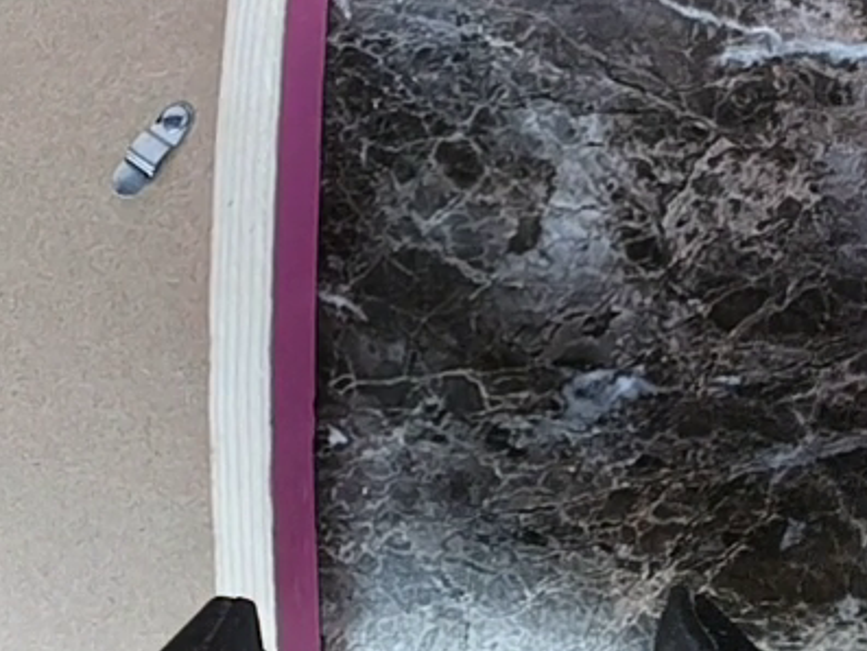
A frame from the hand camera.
Query: How much farther forward along the gripper's pointing direction is the small metal clip @ (x=149, y=151) than the fingertips? No need to be exact.
Result: around 86 mm
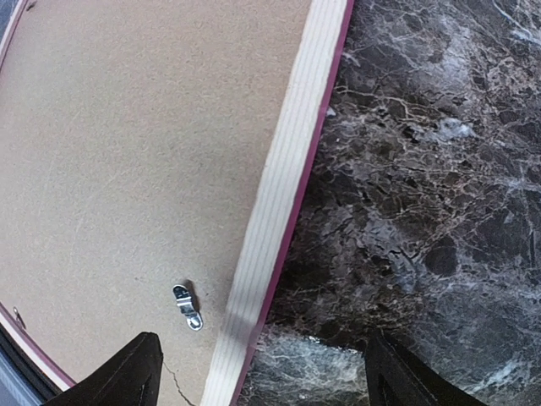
Query: How much farther forward along the gripper's pointing direction is the small metal clip @ (x=184, y=299) than the fingertips? No need to be exact.
Result: around 29 mm
